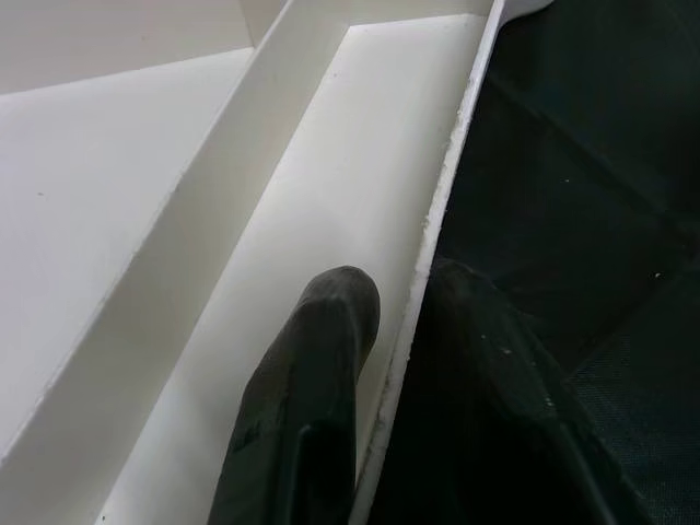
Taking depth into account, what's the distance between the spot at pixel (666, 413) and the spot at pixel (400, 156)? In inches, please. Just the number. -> 4.5
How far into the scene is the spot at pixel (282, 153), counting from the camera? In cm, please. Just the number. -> 18.2
